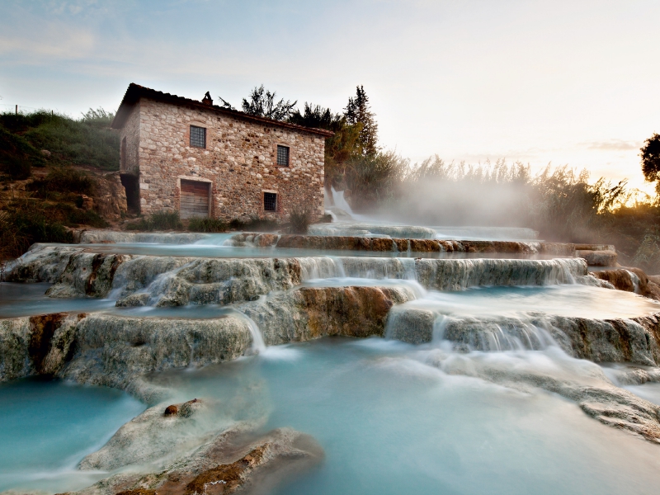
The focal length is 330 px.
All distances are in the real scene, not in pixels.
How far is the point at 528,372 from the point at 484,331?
569mm

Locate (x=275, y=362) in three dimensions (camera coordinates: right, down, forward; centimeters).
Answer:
(-54, 116, 331)

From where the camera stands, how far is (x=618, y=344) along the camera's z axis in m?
3.40

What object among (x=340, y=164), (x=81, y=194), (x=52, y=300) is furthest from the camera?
(x=340, y=164)

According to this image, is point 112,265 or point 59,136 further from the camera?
point 59,136

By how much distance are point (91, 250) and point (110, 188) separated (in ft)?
18.9

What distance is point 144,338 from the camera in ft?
9.86

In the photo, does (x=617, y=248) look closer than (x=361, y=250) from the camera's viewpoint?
No

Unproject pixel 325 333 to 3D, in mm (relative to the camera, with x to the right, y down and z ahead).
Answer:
(-56, 1066, 4059)

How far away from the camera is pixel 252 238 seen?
300 inches

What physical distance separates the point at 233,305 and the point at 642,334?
4.44 m

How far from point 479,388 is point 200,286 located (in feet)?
10.6

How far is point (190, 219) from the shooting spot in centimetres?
1111

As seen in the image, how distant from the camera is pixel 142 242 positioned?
816 cm

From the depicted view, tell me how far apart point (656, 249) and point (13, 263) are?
48.8ft

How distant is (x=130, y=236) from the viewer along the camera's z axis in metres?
8.23

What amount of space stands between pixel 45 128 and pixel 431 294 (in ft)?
53.7

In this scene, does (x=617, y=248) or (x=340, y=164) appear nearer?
(x=617, y=248)

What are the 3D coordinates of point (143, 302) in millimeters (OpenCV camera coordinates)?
(-2228, 657, 3930)

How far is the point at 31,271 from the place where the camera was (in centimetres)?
521

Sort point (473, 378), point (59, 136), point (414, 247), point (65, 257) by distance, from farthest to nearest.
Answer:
point (59, 136) > point (414, 247) > point (65, 257) > point (473, 378)

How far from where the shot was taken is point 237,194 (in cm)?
1243

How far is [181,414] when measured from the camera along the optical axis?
2.24m
